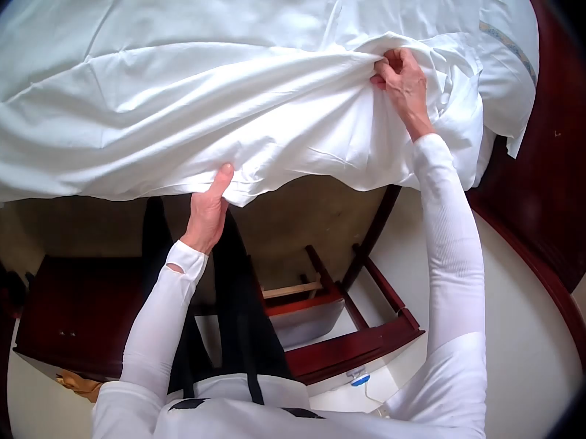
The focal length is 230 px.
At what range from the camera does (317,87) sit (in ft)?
0.886

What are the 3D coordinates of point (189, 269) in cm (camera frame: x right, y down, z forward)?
(-14.4, 7.1, 28.7)

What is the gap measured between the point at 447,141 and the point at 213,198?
374 mm

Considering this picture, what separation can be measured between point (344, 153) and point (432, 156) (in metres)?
0.148

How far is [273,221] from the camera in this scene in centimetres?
113.8

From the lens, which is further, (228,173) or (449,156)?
(228,173)

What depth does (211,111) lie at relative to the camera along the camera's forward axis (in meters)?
0.242

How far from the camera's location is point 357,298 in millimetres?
1458

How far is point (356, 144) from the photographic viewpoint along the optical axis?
13.60 inches

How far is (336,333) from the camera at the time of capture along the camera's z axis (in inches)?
49.67

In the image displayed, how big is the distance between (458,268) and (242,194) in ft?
0.962

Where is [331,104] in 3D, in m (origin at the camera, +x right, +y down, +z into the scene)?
(0.056, -0.162, 0.289)

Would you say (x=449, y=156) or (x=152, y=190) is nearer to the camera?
(x=449, y=156)

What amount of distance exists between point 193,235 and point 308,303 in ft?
2.859

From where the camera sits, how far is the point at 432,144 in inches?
9.13

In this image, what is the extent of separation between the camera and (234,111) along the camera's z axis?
0.837ft

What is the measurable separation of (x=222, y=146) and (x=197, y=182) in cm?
6.8

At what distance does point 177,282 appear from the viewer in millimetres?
274

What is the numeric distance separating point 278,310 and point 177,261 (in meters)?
0.759

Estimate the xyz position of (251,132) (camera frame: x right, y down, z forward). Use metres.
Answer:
(-0.053, -0.112, 0.274)
